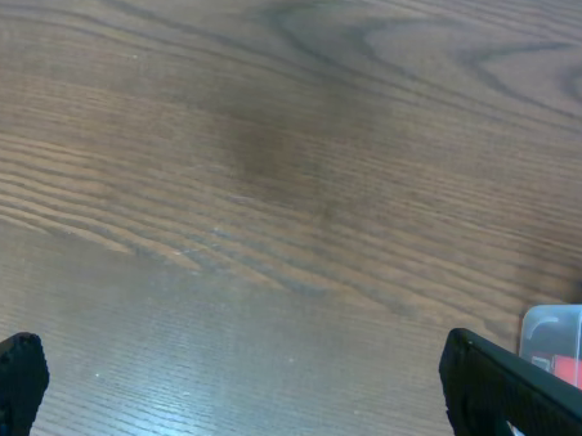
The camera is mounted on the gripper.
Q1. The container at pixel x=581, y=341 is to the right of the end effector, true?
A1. yes

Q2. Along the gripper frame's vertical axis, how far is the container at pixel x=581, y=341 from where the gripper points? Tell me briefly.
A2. Move 14.6cm down.

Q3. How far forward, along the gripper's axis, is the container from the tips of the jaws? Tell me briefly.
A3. 15.3cm forward.

